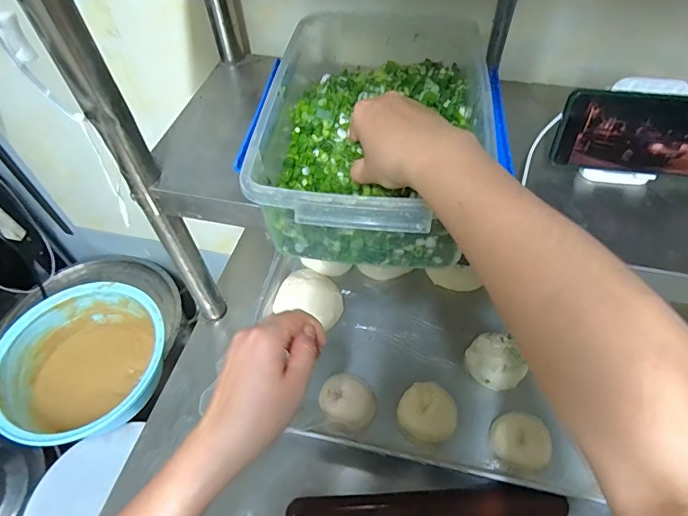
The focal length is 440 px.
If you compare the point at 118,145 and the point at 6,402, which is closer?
the point at 118,145

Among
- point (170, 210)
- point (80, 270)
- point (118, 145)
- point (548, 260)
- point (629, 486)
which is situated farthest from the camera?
point (80, 270)

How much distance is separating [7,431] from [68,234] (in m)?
0.550

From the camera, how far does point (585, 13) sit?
524 mm

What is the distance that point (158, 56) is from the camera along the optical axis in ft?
2.491

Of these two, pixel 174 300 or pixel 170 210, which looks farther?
pixel 174 300

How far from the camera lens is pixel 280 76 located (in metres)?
0.434

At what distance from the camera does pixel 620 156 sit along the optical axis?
44.8 cm

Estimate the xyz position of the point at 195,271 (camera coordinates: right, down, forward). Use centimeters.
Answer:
(-21.0, 2.0, 62.6)

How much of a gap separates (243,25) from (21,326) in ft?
2.904

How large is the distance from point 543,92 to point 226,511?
659mm

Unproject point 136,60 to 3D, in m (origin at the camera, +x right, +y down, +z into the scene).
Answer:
(-0.349, -0.332, 0.742)

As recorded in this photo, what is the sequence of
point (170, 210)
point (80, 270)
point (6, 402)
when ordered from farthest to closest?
point (80, 270) → point (6, 402) → point (170, 210)

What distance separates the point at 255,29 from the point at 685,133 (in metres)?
0.536

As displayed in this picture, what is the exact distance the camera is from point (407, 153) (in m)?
0.292

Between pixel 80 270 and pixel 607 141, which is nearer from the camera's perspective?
pixel 607 141

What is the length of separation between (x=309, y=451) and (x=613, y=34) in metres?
0.645

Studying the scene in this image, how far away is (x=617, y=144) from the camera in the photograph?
44.3 centimetres

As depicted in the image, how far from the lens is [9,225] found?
1105 mm

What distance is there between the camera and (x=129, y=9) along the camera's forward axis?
67.5cm

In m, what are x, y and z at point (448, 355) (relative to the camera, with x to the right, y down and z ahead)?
(0.158, 0.147, 0.666)

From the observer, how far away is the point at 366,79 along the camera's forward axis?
1.675 feet

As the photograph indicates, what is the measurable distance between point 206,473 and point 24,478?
1.049 metres
